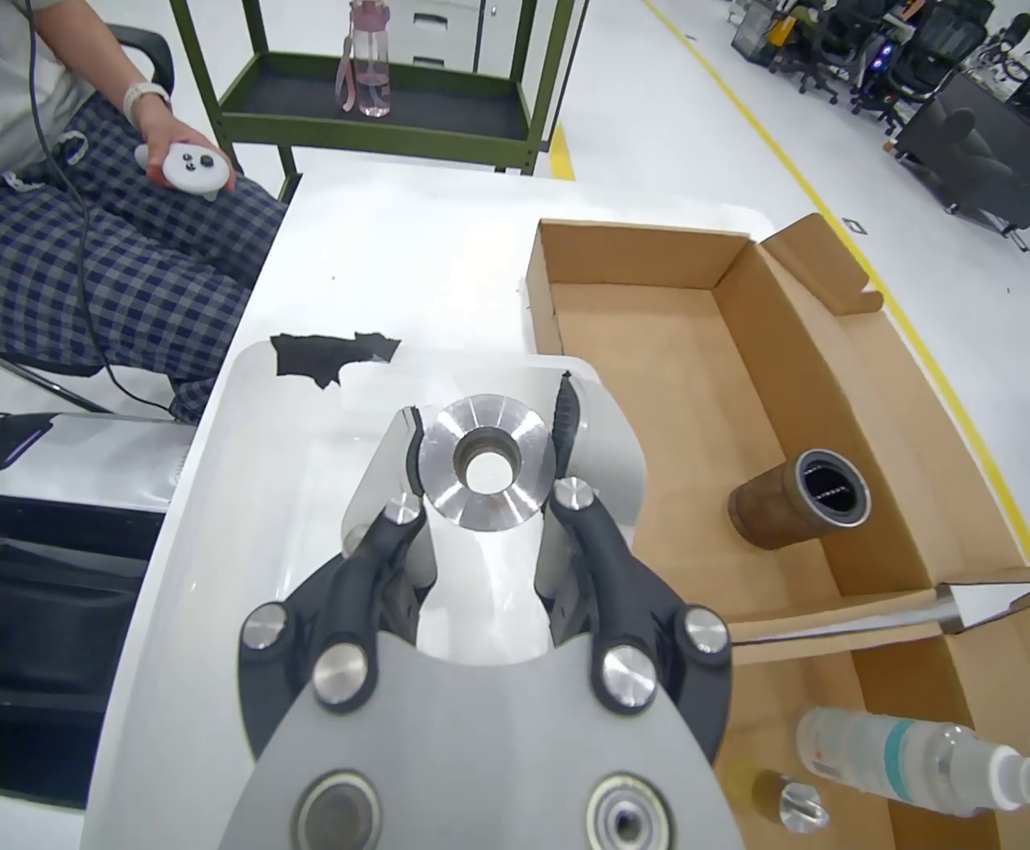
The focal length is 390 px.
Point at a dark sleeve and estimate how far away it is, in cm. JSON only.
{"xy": [799, 500], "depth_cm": 22.2}
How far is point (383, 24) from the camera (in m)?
0.748
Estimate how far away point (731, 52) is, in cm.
317.4
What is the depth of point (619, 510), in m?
0.097
